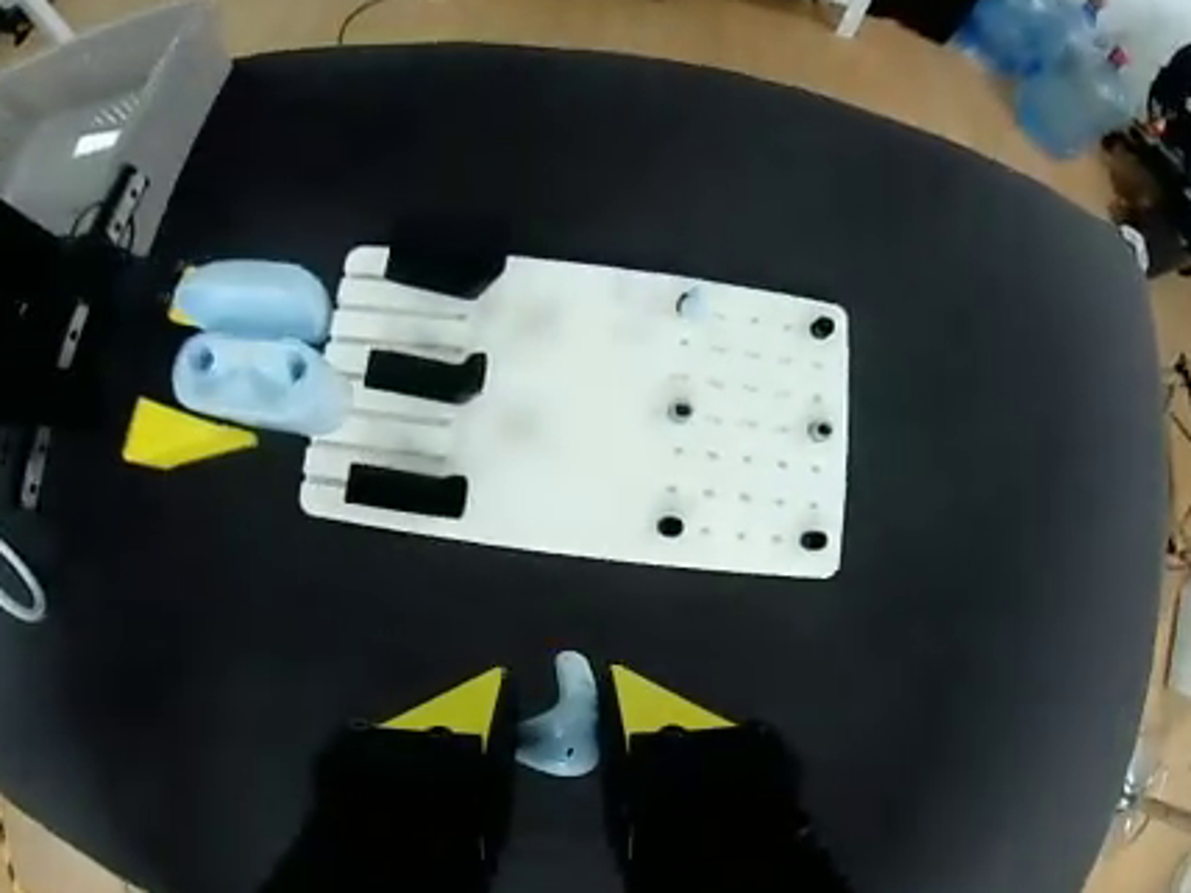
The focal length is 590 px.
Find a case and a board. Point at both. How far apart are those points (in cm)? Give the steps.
Case: at (265, 357), depth ≈ 14.0 cm
Board: at (752, 410), depth ≈ 30.8 cm
Difference across the image ≈ 17.7 cm
Depth difference = 30.8 − 14.0 = 16.8 cm
Straight-line distance = √(difference across the image² + depth difference²) = √(17.7² + 16.8²) = 24.4 cm
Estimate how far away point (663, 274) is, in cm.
31.7
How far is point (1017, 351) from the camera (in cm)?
32.4
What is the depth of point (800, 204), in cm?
33.3
